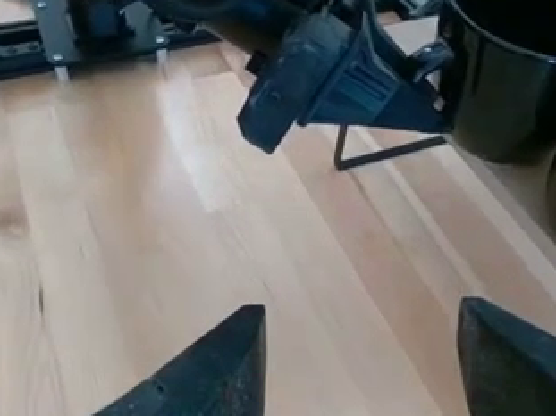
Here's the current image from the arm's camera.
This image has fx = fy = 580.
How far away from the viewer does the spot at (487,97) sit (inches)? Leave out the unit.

12.1

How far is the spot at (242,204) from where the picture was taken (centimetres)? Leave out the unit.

51.8

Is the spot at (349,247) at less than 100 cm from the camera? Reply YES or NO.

YES

